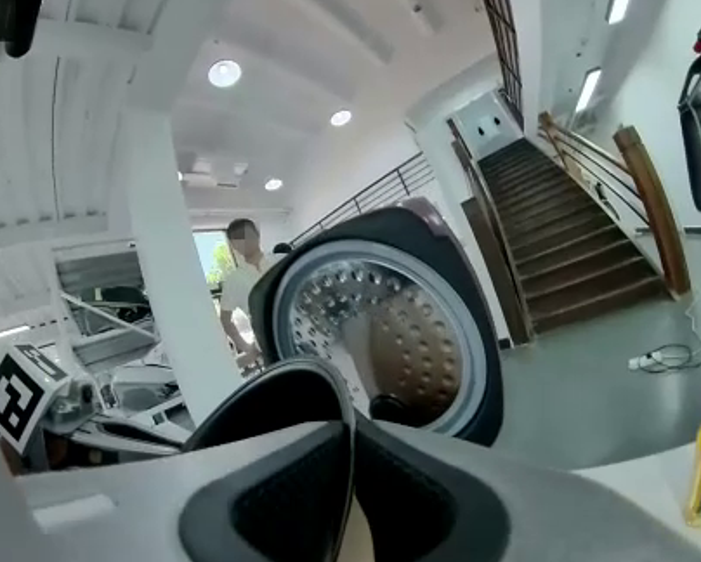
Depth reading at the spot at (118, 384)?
962 millimetres
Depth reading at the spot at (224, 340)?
1165 millimetres
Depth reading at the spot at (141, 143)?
1141 millimetres
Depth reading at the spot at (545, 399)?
1238 millimetres
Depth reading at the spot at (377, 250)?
210 millimetres
